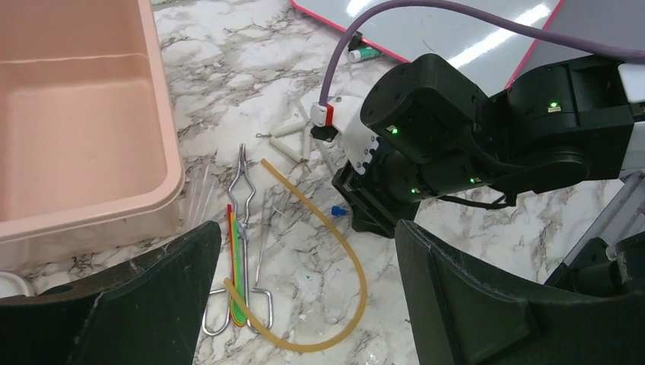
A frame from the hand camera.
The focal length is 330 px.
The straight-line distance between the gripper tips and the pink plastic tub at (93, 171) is 37.4 cm.
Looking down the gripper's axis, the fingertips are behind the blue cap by 17.7 cm.
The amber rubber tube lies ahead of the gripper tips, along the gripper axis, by 1.6 cm.
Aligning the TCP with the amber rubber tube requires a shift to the left.
